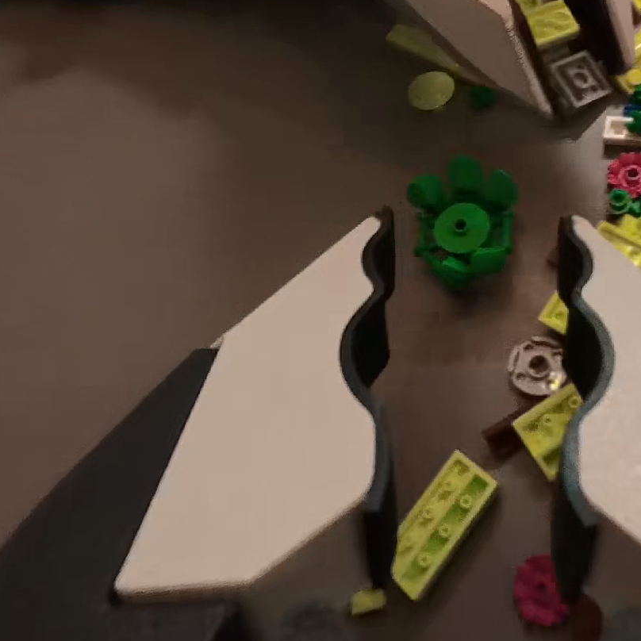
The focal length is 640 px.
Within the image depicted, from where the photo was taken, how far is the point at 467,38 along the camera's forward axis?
0.136 meters

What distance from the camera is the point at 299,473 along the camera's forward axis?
0.079 meters

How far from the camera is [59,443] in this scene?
8.62 inches

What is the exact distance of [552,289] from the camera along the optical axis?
17.0cm

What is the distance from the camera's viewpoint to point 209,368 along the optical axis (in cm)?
9.7

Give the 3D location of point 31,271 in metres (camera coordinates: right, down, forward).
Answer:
(-0.093, -0.018, 0.250)

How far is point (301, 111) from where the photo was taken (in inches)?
9.02

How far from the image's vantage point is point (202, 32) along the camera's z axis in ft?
0.863

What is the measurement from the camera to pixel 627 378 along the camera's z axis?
81mm

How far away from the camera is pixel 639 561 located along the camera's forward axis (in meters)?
0.062
